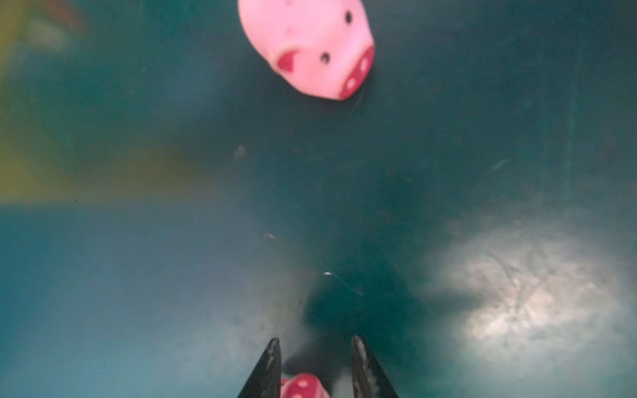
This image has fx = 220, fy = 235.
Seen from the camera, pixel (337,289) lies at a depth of 98 mm.
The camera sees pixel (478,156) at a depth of 75 mm.
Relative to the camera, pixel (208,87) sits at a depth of 107 mm.
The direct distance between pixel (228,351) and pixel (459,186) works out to 135 mm.
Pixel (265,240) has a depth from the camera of 107 mm.
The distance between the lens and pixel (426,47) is 76 mm.
